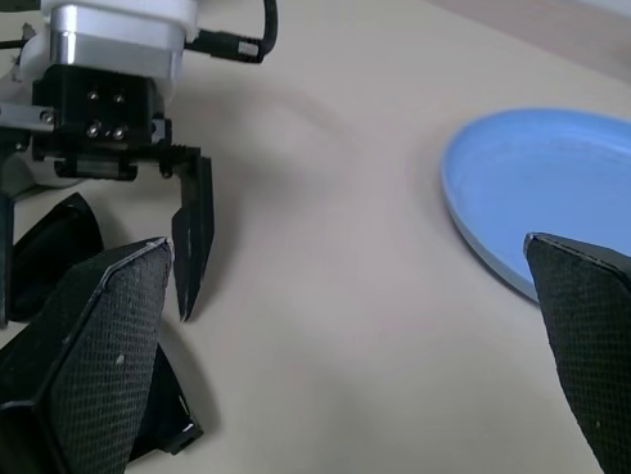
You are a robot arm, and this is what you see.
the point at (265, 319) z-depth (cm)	24.2
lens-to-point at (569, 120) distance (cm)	35.6
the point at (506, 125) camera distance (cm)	35.0
